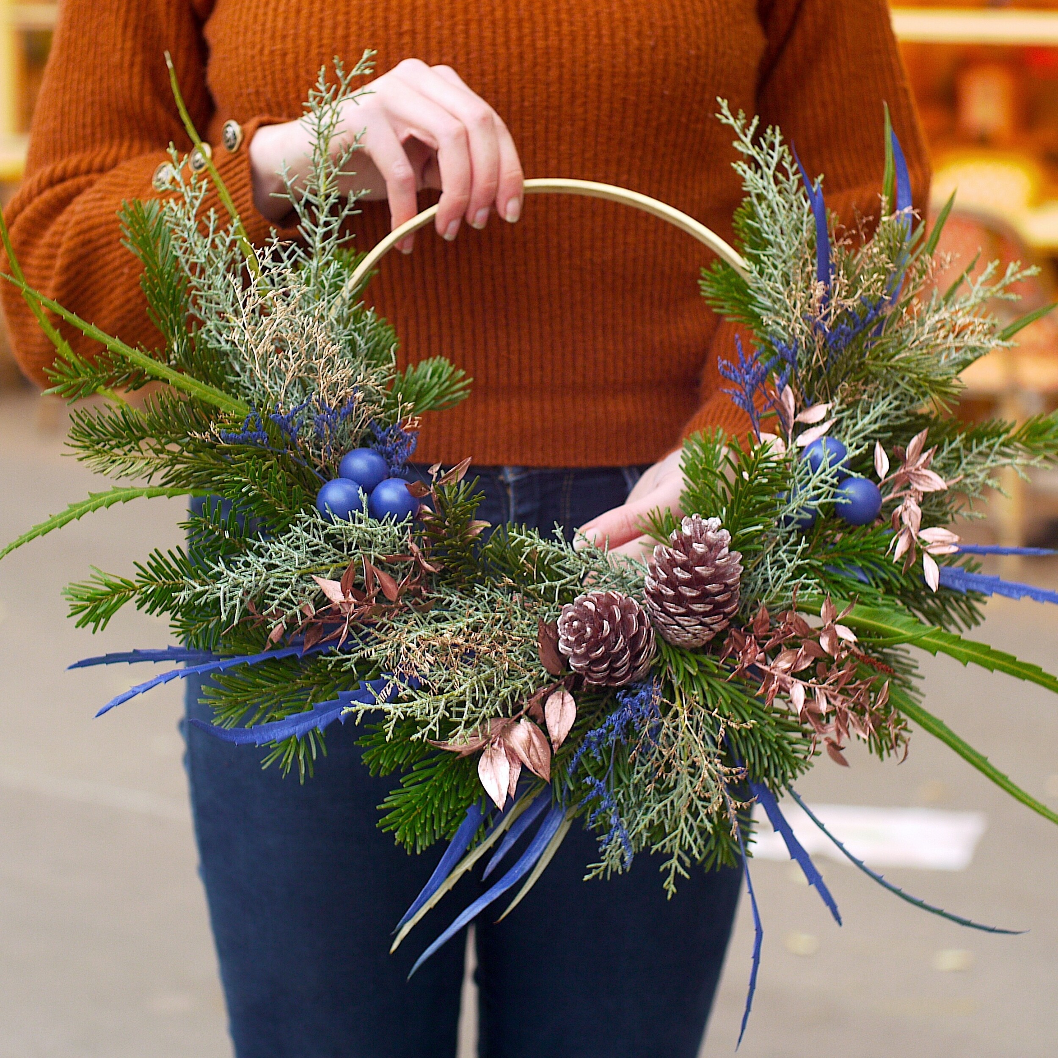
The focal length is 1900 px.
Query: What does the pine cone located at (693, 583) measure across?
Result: About 46 millimetres.
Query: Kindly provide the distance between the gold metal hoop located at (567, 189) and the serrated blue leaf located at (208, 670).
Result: About 322 millimetres.
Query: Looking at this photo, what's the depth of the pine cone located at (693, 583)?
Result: About 933 millimetres.
